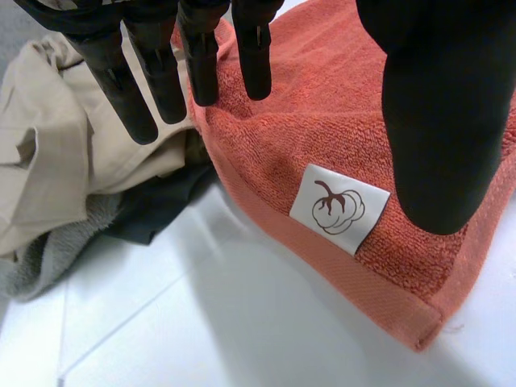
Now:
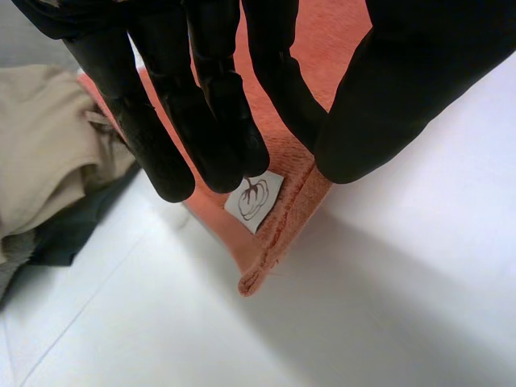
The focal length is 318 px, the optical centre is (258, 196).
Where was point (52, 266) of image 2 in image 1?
[128, 241]
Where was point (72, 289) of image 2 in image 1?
[146, 271]
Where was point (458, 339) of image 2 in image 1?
out of view
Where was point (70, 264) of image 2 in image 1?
[149, 243]
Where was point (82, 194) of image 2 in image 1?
[182, 164]
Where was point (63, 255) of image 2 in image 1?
[143, 230]
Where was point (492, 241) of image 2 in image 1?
out of view
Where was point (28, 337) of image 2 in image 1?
[86, 316]
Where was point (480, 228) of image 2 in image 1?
out of view
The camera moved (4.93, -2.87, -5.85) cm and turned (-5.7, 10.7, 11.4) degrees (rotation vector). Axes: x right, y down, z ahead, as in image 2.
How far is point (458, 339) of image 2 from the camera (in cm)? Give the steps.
Same point in image 1: out of view, so can't triangulate
Depth by eye ≈ 14.6 cm
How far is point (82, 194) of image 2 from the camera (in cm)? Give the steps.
Same point in image 1: (182, 164)
Lens distortion: small
With the camera's turn undone = (182, 164) rotated by (5.7, -10.7, -11.4) degrees = (106, 152)
Parallax in y = 152 - 194 = -42 px
Pixels from centre = 152 - 196 = -44 px
Depth = (focal length · move down - pixels from centre · move ahead) / parallax = (318 · (-2.87) - (-44) · (-5.85)) / (-42) = (-912.66 - 257.4) / (-42) = -1170.06 / (-42) = 27.9 cm
